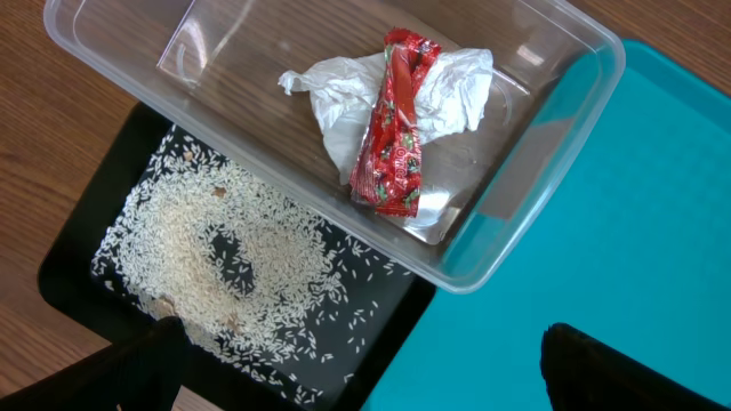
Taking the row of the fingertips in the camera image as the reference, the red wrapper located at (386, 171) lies above it.
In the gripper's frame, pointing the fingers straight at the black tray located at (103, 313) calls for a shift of 0.223 meters to the left and 0.145 meters down.
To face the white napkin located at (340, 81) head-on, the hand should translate 0.018 meters to the left and 0.037 meters up.
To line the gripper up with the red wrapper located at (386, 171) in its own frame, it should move 0.014 meters to the right and 0.023 meters down.
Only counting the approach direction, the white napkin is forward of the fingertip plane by 0.201 meters.
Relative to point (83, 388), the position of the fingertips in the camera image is higher.
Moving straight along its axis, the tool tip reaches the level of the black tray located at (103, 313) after 0.168 meters.
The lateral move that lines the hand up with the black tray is 0.223 meters to the left.
